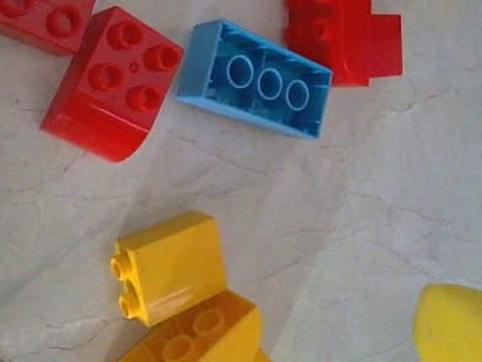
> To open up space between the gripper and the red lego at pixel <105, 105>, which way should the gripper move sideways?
Right.
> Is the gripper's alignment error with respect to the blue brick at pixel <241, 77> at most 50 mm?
Yes.
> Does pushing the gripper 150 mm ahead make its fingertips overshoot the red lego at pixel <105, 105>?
Yes.
